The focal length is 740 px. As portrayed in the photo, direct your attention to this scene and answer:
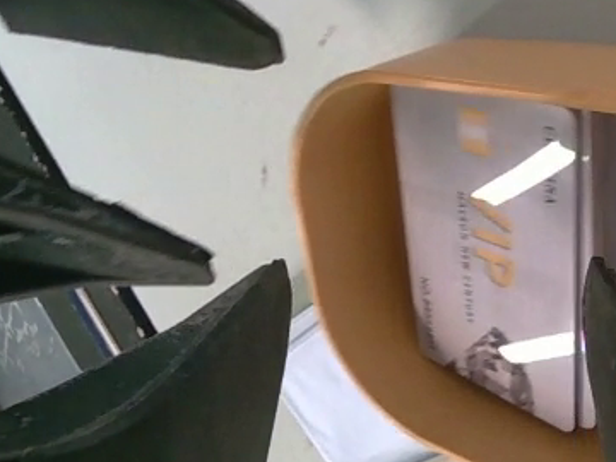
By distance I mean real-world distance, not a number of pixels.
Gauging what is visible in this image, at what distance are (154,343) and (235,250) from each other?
0.217 m

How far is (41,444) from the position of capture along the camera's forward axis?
0.231ft

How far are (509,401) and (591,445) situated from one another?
0.024 meters

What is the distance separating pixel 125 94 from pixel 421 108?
198mm

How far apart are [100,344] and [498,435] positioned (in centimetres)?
34.1

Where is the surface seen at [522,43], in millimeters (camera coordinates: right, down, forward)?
(51, -45, 169)

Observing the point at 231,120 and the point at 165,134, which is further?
the point at 165,134

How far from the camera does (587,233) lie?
5.96 inches

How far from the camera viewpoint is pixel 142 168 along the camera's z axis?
14.06 inches

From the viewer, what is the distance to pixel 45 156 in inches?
17.25

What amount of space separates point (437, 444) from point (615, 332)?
0.090 meters

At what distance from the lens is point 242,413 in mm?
116

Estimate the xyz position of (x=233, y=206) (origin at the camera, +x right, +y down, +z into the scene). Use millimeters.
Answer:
(-29, -10, 310)

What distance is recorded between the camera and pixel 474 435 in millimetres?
194

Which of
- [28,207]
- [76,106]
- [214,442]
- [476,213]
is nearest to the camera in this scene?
[214,442]

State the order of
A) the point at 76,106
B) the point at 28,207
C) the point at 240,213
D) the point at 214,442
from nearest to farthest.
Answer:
the point at 214,442 < the point at 28,207 < the point at 240,213 < the point at 76,106

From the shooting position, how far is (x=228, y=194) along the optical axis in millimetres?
309

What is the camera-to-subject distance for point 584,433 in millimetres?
183

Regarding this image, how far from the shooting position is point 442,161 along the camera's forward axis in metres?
0.177

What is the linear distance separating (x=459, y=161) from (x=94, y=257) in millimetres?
84

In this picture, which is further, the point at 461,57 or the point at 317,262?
the point at 317,262

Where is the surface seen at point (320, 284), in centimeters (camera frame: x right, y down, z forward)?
(0.4, 1.5, 20.6)

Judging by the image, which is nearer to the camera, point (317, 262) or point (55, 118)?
point (317, 262)
